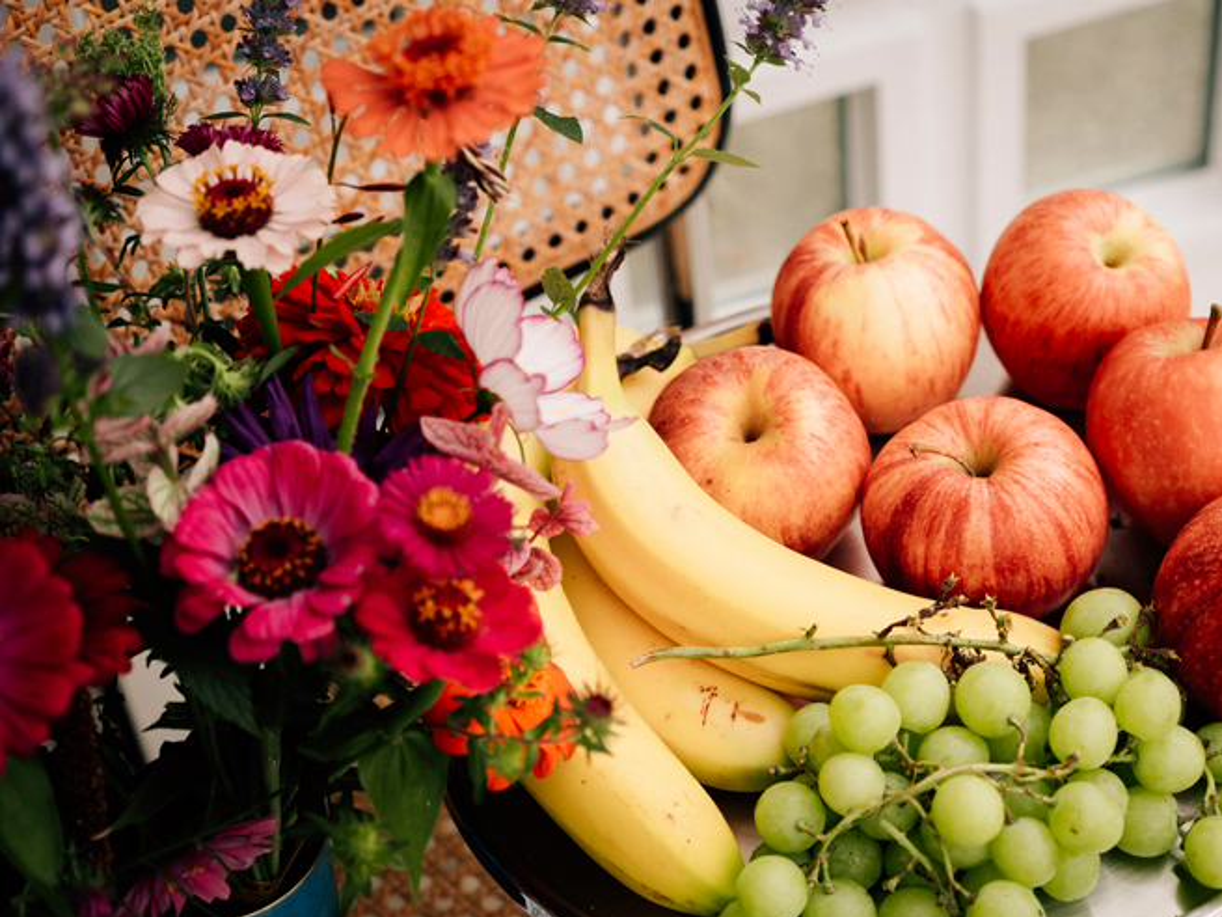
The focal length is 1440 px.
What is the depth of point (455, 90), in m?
0.277
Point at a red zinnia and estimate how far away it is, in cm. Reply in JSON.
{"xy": [345, 343], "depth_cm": 35.2}
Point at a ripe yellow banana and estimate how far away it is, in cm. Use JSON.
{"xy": [727, 556], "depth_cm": 44.6}
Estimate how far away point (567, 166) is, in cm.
57.9
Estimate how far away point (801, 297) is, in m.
0.543
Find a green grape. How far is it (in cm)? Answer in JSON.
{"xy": [1101, 615], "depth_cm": 43.6}
